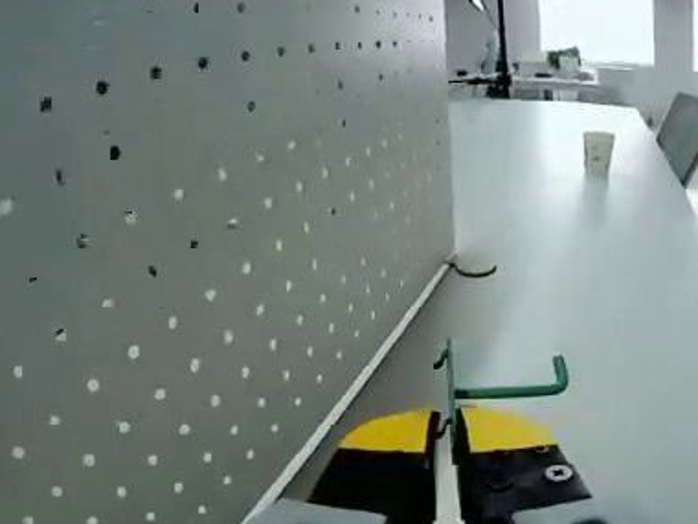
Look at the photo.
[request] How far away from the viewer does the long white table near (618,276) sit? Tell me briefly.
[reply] Its depth is about 14.5 inches.
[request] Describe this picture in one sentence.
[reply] A gripper with yellow and black fingers holds a green hook next to a pegboard, with a long white table stretching away towards a bright window.
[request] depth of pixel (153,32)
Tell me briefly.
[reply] 4.9 inches or so.
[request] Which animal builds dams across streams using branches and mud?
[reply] Beavers build dams across streams.
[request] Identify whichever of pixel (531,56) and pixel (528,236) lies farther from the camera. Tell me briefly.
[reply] My answer is pixel (531,56).
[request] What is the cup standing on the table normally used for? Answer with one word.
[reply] Drinking
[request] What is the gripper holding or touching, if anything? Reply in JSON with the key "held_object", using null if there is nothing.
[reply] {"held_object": "green hook"}
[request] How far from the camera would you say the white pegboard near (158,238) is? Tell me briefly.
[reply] Roughly 6.1 inches from the viewpoint.
